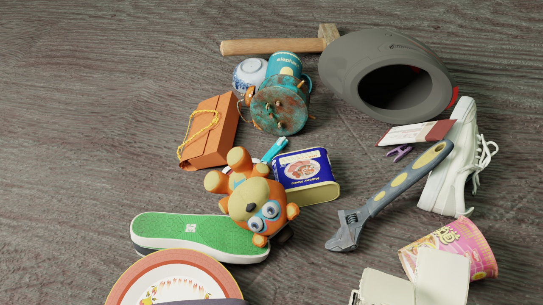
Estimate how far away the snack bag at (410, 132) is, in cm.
72.1
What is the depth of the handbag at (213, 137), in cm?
84.0
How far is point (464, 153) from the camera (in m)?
0.642
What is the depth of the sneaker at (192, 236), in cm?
67.5
